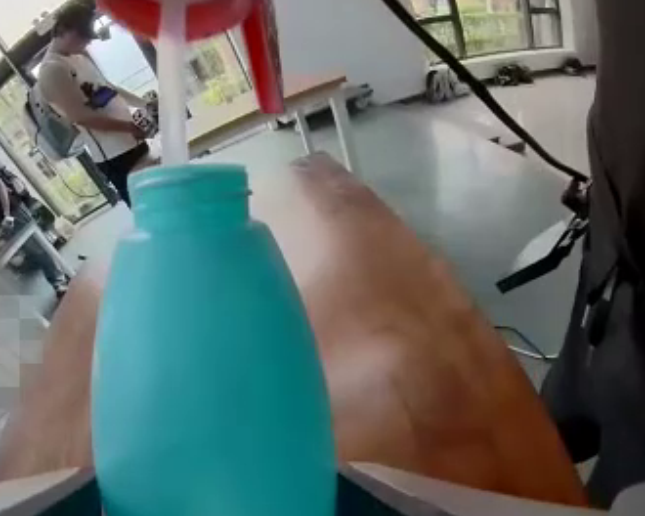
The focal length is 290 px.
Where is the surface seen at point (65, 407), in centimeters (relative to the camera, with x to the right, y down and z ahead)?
(-30.1, 17.4, 23.2)

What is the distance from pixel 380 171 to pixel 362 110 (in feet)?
6.499

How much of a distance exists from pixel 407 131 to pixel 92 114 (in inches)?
108.74

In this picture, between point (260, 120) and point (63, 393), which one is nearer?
point (63, 393)

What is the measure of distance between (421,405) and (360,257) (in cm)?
17.2

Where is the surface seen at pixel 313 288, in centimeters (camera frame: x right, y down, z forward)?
(-0.8, 3.1, 30.9)

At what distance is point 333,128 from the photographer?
345.0cm

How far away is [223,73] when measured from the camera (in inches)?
144.26

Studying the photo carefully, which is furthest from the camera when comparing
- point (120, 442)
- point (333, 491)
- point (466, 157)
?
point (466, 157)

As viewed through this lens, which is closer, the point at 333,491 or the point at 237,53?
the point at 333,491

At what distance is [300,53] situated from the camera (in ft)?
11.131

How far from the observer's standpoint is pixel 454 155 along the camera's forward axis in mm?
2474

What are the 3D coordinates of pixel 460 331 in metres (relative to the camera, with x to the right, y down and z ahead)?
(0.112, 0.054, 0.237)

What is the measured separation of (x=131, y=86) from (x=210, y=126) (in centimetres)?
320.9

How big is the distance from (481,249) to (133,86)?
4178 millimetres

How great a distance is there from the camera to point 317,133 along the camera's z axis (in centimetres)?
343.1

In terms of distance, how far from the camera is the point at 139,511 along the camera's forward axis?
0.137 feet

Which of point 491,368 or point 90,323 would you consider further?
point 90,323

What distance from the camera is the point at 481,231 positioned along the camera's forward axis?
1.684 metres

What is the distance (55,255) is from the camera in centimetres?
193.3

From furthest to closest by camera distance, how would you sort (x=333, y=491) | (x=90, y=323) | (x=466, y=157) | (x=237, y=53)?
1. (x=237, y=53)
2. (x=466, y=157)
3. (x=90, y=323)
4. (x=333, y=491)

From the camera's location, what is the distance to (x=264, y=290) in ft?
0.196
